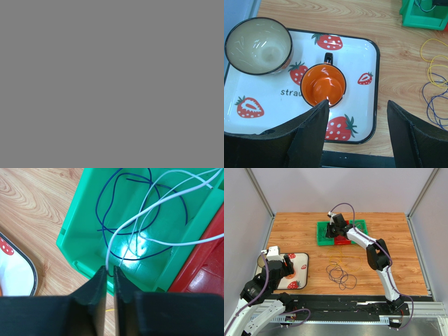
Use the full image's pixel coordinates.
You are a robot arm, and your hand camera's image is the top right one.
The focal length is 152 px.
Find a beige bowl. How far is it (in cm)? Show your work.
Position in the image: (258, 45)
Edge pixels: (258, 17), (258, 74)
Size in pixels = 74 − 17 = 57 px
Real size ≈ 12.4 cm
Distance = focal length × real size ÷ size in pixels = 152 × 12.4 ÷ 57 = 33.1 cm
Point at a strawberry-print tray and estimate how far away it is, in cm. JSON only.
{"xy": [368, 87], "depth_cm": 38.8}
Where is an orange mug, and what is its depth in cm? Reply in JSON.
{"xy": [323, 84], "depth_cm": 36.7}
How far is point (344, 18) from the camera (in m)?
0.42
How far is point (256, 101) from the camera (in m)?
0.35
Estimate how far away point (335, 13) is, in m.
0.42
